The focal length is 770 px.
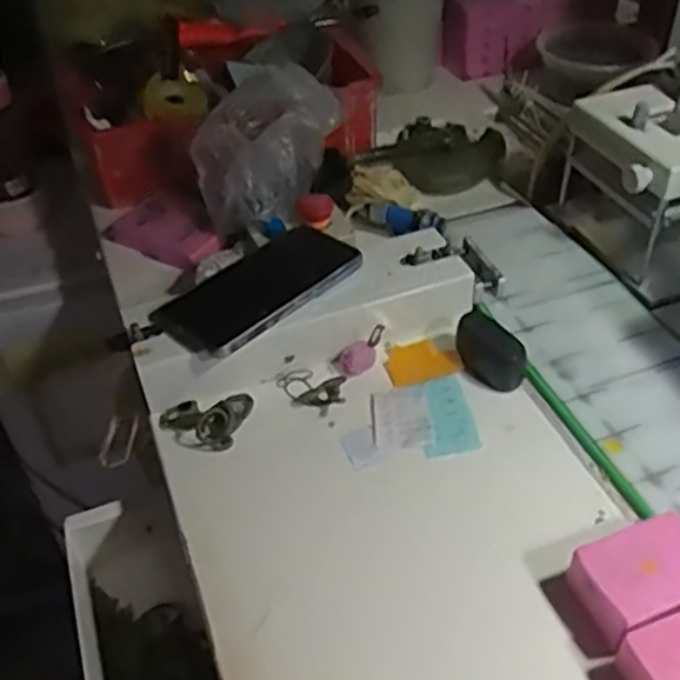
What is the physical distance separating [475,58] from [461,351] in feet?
1.66

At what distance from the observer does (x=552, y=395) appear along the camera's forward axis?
1.736 ft

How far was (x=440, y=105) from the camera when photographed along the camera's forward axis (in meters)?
0.94

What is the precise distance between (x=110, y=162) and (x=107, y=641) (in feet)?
1.40

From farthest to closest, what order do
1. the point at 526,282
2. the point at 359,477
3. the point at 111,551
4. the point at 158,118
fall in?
the point at 158,118 > the point at 526,282 > the point at 111,551 > the point at 359,477

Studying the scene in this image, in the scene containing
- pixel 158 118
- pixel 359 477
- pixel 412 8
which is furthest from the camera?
pixel 412 8

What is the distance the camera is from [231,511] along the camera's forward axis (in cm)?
48.3

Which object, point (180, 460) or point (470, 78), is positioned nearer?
point (180, 460)

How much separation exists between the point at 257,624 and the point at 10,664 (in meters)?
0.90

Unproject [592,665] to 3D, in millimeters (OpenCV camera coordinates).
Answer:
(133, 171, 397)

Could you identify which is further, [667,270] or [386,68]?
[386,68]

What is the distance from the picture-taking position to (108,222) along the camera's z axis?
29.65 inches

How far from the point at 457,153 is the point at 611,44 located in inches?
10.25

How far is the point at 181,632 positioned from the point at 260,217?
331 mm

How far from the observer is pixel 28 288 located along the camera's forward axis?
2.551 feet

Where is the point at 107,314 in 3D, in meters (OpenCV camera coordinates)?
(-0.224, -0.024, 0.754)

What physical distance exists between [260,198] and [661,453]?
1.206ft

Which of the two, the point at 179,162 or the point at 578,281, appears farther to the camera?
the point at 179,162

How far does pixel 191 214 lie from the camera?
2.331ft

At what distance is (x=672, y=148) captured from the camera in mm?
568

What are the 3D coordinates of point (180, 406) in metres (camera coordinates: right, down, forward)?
(-0.111, 0.046, 0.541)

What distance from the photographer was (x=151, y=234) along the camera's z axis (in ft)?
2.30

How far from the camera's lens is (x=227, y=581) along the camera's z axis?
44.8cm
